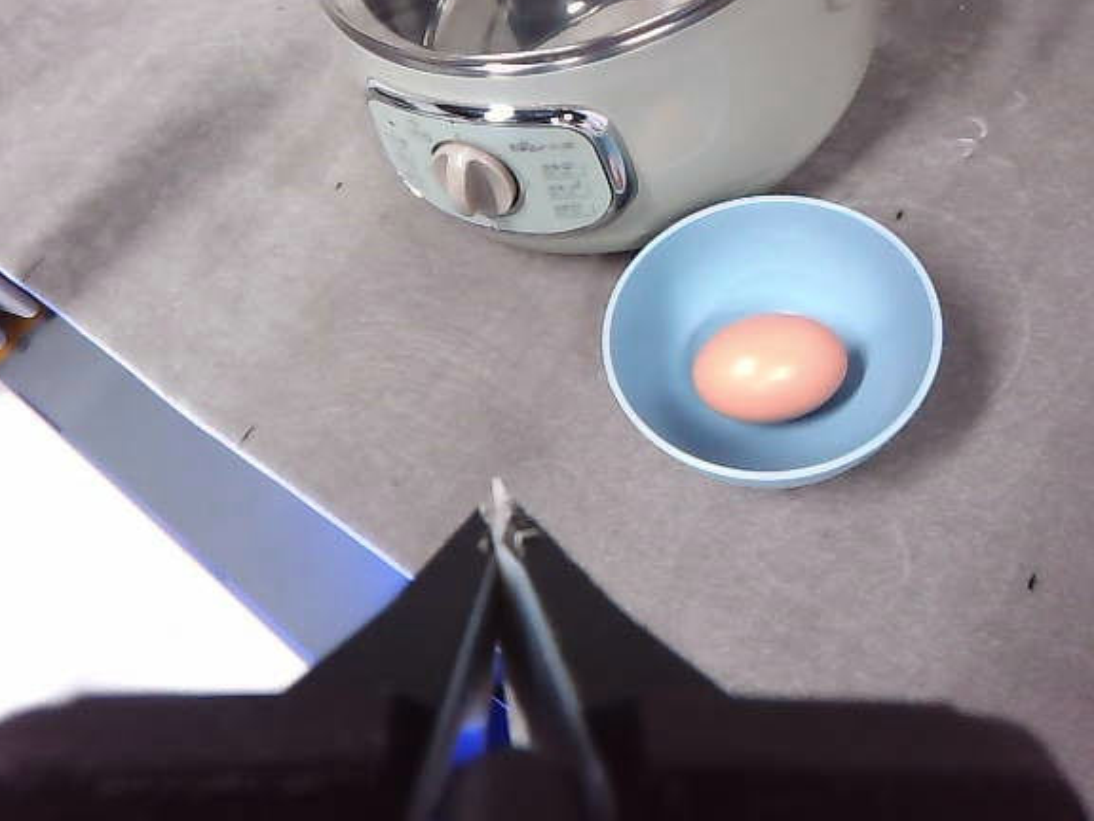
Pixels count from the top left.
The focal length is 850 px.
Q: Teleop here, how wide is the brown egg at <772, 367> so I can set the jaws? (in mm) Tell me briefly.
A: Maybe 58 millimeters.
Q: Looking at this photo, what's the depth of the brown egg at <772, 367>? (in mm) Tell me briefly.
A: Approximately 332 millimeters.
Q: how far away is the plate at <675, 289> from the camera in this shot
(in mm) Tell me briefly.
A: 367 millimeters from the camera.
